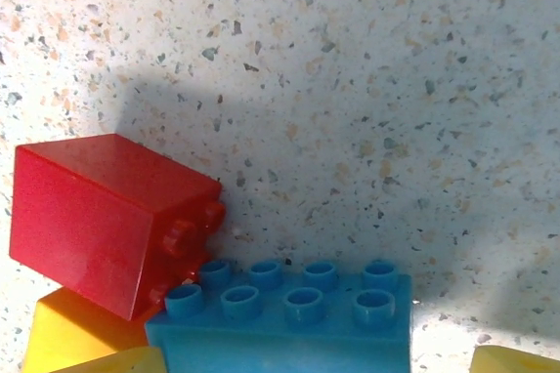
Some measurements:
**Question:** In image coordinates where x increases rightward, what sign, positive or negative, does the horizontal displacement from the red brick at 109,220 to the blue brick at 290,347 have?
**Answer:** Positive.

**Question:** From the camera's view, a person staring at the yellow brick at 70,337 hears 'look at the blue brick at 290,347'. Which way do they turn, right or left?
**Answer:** Right.

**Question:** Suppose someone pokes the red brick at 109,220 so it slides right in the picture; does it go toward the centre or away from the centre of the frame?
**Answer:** Toward the centre.

